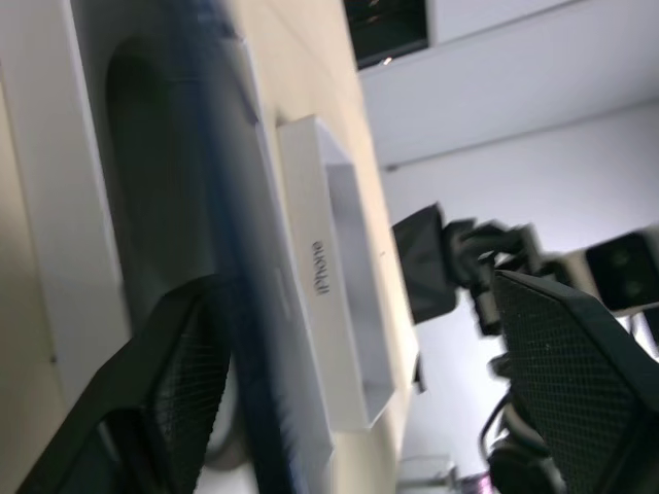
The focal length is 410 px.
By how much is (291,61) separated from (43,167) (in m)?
0.256

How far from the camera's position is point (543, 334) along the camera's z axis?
7.8 centimetres

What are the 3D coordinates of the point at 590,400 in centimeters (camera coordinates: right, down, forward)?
(4.1, 2.4, 6.4)

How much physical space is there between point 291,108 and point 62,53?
20.8 cm

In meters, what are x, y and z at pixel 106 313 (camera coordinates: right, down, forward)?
(-0.052, 0.015, 0.092)

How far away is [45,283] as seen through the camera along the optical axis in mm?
89

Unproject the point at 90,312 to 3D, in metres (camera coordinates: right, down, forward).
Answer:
(-0.056, 0.015, 0.093)

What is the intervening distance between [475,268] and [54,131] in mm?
237

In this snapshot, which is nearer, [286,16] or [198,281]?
[198,281]

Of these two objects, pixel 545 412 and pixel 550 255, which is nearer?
pixel 545 412

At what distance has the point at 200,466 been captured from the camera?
0.072m

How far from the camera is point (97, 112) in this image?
0.335 ft

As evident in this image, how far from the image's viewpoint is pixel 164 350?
0.062 metres

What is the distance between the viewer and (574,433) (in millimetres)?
69

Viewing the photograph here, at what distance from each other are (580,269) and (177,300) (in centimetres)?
23.6

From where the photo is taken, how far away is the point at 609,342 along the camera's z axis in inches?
2.48

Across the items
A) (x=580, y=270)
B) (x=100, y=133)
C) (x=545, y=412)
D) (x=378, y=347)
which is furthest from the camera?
(x=378, y=347)

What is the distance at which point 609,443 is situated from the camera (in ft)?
0.197

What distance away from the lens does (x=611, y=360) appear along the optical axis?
6.0 cm

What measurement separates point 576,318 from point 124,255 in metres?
0.102

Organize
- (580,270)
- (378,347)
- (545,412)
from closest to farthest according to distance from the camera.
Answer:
(545,412), (580,270), (378,347)

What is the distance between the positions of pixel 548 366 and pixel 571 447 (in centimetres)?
1.4

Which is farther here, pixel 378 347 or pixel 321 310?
pixel 378 347
